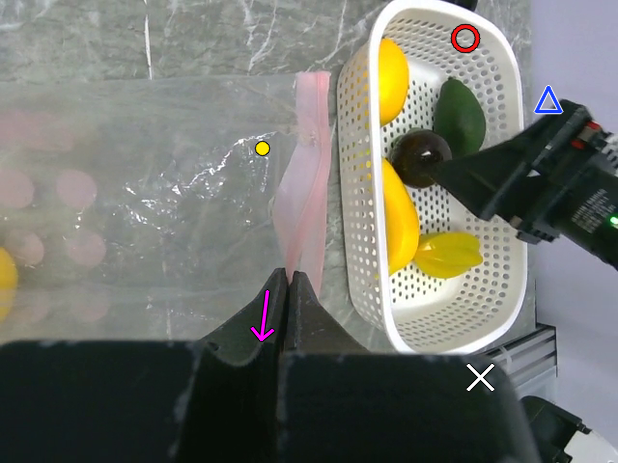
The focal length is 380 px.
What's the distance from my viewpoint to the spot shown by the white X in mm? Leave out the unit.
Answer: 32
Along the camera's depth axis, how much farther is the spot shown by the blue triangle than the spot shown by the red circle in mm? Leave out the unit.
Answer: 222
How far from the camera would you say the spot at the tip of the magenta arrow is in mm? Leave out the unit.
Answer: 81
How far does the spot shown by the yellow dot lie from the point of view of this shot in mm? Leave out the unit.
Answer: 364
